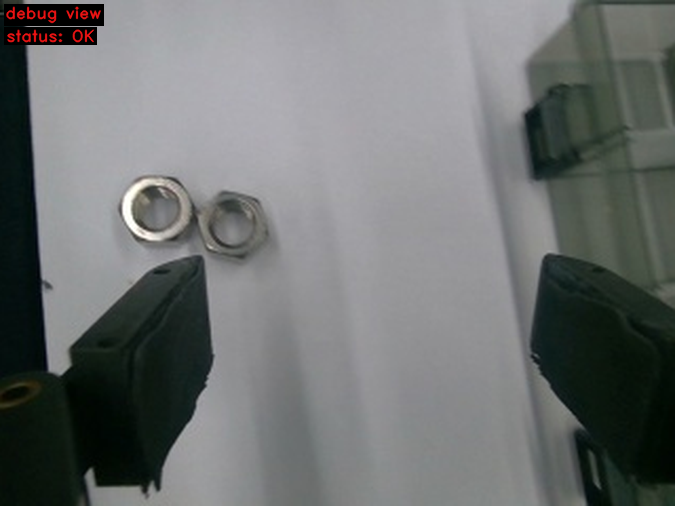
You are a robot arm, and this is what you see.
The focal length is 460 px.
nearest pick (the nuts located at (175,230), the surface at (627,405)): the surface at (627,405)
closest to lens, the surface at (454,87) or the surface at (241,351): the surface at (241,351)
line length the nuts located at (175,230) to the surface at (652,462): 133 millimetres
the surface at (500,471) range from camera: 162 millimetres
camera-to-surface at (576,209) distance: 161 millimetres
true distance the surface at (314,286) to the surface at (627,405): 103 millimetres
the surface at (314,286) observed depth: 158 millimetres
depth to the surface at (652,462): 68 millimetres
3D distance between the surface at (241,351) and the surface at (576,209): 125 millimetres
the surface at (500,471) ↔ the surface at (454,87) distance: 142 millimetres
